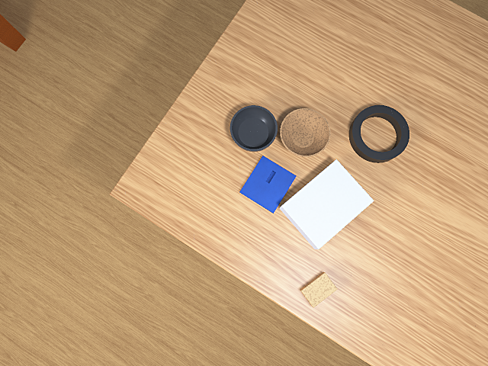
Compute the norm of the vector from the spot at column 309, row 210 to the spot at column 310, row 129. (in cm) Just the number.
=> 16
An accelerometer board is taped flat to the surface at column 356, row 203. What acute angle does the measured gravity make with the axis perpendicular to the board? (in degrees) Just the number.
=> 0
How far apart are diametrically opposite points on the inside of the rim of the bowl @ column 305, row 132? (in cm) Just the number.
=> 9
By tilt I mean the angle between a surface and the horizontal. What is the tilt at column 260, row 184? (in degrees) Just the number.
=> 0
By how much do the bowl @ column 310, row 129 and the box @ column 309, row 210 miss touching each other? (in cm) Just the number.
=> 3
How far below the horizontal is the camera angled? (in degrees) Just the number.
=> 80
